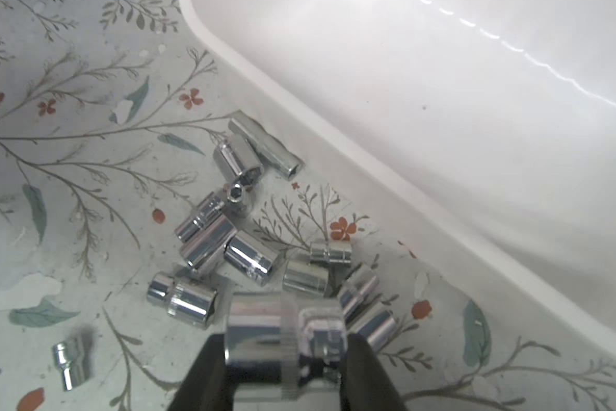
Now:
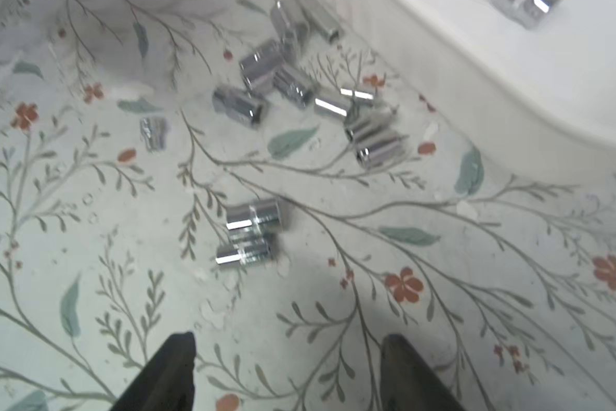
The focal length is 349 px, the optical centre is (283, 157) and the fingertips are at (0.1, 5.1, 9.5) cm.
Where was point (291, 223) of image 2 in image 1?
out of view
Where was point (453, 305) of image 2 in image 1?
out of view
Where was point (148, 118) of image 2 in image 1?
[62, 333]
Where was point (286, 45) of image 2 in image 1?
[234, 203]
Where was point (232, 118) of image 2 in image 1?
[177, 313]
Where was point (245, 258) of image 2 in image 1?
out of view
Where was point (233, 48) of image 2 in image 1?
[164, 205]
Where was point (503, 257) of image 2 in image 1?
out of view
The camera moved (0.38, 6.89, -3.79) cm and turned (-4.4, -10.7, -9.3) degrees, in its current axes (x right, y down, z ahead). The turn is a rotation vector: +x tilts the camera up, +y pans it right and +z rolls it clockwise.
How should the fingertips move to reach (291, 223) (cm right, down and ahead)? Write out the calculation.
Match in image 1: out of view, so can't triangulate
Depth by eye ≈ 18.1 cm
Right of the camera ≈ 0.4 cm
Down from the camera ≈ 3.2 cm
From the fingertips = (right, down, depth) − fingertips = (0.4, 3.2, 18.1) − (0.1, 5.1, 9.5) = (0.3, -1.9, 8.6) cm
Between the fingers? no
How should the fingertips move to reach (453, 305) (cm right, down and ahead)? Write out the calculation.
Match in image 1: out of view, so can't triangulate
Depth by eye ≈ 15.8 cm
Right of the camera ≈ 7.7 cm
Down from the camera ≈ 6.2 cm
From the fingertips = (right, down, depth) − fingertips = (7.7, 6.2, 15.8) − (0.1, 5.1, 9.5) = (7.6, 1.1, 6.3) cm
Between the fingers? no
